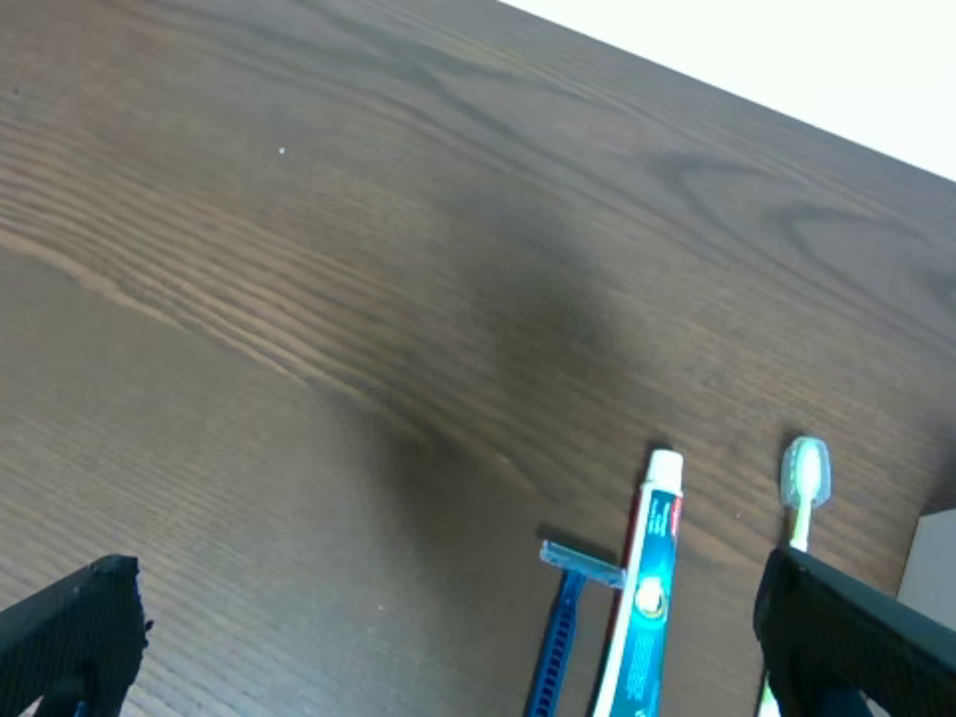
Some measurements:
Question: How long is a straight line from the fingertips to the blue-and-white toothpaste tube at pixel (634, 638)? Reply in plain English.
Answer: Measured from the fingertips, the blue-and-white toothpaste tube at pixel (634, 638) is 25.2 cm away.

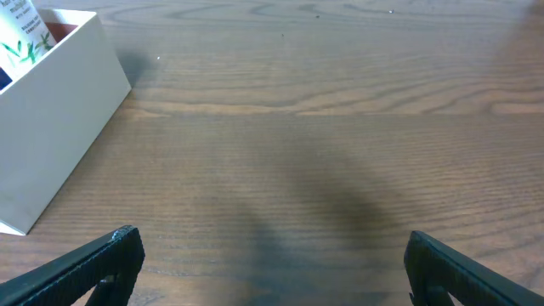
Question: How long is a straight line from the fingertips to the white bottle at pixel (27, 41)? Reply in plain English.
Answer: Measured from the fingertips, the white bottle at pixel (27, 41) is 29.0 cm away.

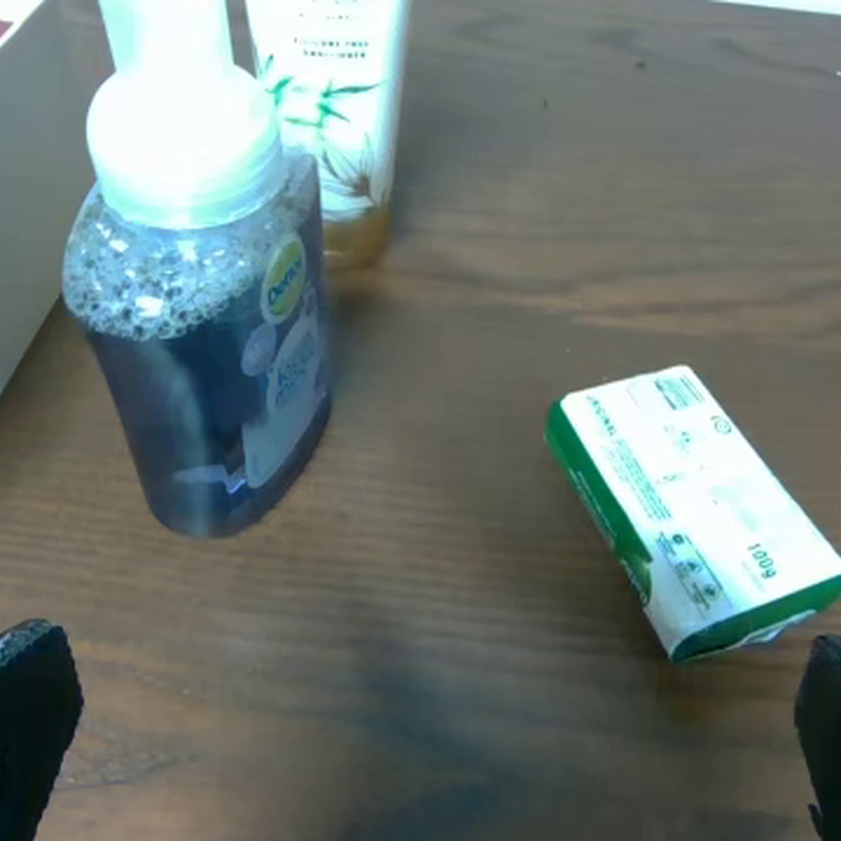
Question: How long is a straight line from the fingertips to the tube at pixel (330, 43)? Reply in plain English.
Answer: Measured from the fingertips, the tube at pixel (330, 43) is 22.6 cm away.

